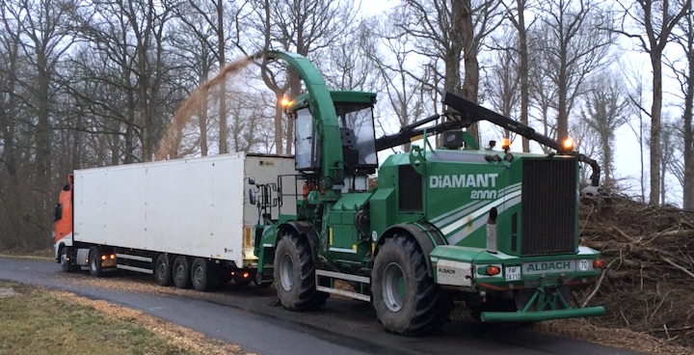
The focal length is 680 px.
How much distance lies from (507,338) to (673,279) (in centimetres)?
333

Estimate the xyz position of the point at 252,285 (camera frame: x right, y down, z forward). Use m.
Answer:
(-2.35, 2.65, 16.91)

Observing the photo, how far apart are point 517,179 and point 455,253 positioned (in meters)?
1.20

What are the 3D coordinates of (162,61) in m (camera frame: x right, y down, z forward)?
(-8.70, -5.47, 32.25)

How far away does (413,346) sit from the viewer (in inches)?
343

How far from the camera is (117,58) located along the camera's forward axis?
31.4m

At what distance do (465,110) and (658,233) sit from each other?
13.4 feet

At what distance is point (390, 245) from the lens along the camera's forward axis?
955 centimetres

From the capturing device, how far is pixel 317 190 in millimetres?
12211

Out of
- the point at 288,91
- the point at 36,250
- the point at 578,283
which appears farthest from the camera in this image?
the point at 36,250

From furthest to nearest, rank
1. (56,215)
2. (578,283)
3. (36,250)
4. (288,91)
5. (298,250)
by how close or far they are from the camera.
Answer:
1. (36,250)
2. (288,91)
3. (56,215)
4. (298,250)
5. (578,283)

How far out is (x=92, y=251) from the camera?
66.2ft

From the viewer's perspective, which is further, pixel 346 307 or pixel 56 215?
pixel 56 215

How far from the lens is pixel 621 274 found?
1094 cm

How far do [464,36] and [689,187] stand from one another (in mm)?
13210

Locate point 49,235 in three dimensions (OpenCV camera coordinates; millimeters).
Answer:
(-14921, 2926, 34344)

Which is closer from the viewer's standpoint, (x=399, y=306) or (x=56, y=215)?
(x=399, y=306)

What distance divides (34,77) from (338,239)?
2934 centimetres

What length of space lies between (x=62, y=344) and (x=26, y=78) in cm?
3167

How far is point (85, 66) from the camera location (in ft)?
101

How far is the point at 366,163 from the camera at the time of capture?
12.4 metres

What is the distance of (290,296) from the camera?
1203 centimetres

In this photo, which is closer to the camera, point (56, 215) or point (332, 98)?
point (332, 98)
